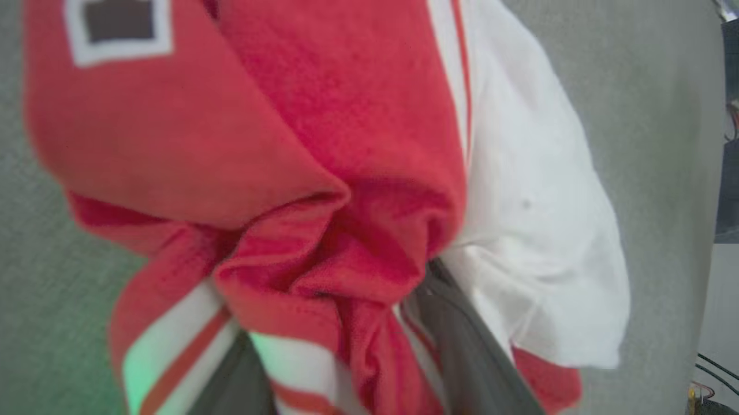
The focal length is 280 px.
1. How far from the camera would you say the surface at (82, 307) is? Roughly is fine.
73 millimetres
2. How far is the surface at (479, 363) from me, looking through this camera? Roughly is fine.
63 millimetres
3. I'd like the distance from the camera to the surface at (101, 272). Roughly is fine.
76 millimetres
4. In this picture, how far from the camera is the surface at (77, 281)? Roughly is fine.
74 millimetres
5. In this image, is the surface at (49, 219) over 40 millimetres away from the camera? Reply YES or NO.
YES
